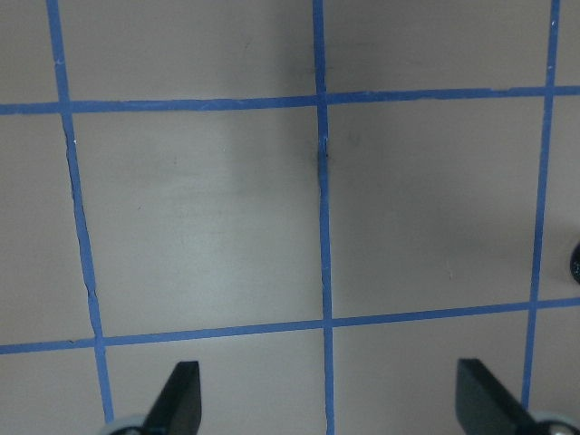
range the surface at (x=169, y=75) to the surface at (x=111, y=169) = 0.11 m
range the surface at (x=366, y=70) to the surface at (x=60, y=159) = 0.31 m
range the surface at (x=360, y=226) to the surface at (x=223, y=192) = 0.15 m
camera-to-surface at (x=360, y=226) distance = 0.44 m
the surface at (x=60, y=159) distance from lens = 0.40 m
